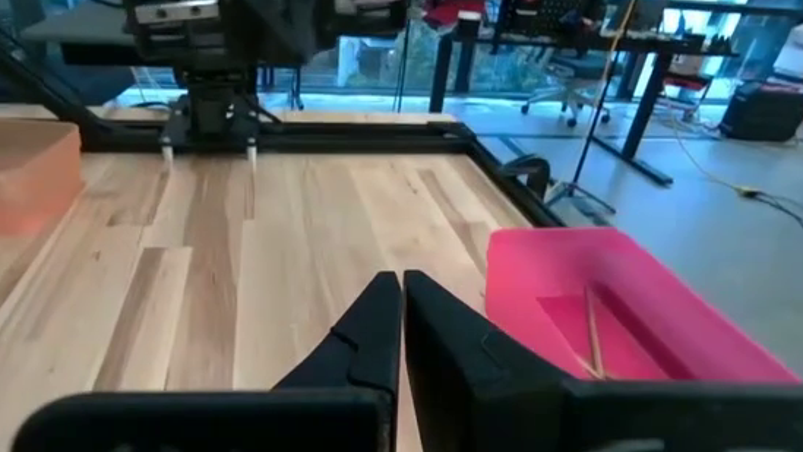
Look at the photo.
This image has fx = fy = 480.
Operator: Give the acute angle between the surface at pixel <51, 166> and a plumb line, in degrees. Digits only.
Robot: 6
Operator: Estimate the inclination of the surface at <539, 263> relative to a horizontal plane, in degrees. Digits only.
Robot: 83
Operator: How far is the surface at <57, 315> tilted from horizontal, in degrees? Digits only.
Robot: 0
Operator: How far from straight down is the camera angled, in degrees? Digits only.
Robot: 58
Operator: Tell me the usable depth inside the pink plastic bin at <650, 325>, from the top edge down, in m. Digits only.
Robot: 0.066
